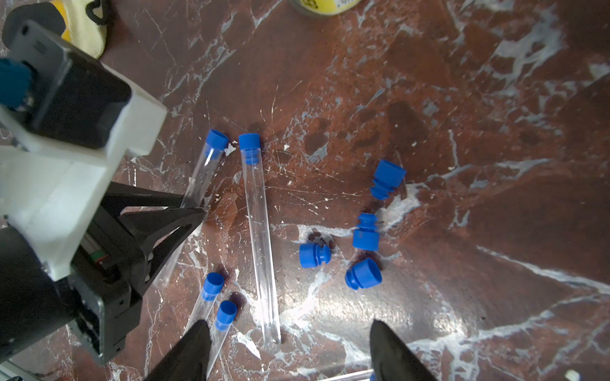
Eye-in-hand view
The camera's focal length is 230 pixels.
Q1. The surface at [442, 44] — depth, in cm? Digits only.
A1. 13.9

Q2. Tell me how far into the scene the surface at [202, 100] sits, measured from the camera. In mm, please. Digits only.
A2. 199

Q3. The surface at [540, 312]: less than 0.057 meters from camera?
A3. No.

